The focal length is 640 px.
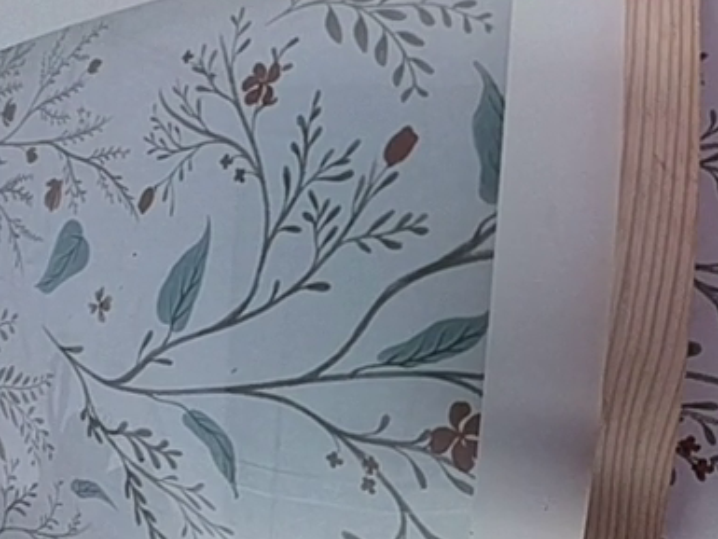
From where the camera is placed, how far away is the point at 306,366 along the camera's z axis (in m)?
0.156

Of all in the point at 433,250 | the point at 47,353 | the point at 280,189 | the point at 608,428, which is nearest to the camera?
the point at 608,428

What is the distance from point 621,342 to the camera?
11.7 centimetres

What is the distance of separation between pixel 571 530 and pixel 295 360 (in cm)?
7.7

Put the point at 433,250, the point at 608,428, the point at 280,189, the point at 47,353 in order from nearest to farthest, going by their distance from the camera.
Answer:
the point at 608,428, the point at 433,250, the point at 280,189, the point at 47,353

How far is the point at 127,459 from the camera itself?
0.187m

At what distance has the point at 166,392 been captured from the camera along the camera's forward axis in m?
0.179

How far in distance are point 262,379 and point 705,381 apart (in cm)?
10.7

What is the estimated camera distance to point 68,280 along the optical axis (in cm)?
20.5

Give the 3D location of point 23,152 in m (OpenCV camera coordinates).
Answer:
(-0.132, -0.046, 0.225)

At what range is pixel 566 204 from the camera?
127mm

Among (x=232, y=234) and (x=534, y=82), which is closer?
(x=534, y=82)

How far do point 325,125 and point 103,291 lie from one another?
0.093 meters

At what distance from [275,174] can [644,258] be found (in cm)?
9.4

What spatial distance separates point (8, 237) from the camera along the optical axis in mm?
226

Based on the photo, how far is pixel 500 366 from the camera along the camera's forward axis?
13.2cm

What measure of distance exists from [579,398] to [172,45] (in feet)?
0.511

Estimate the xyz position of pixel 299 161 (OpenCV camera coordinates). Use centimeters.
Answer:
(-1.5, -2.7, 16.1)

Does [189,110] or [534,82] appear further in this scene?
[189,110]

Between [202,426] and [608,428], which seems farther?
[202,426]

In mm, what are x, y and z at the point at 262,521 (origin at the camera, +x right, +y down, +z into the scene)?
(-27, 67, 161)

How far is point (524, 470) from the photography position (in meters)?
0.128

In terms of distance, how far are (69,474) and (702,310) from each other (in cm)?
20.3
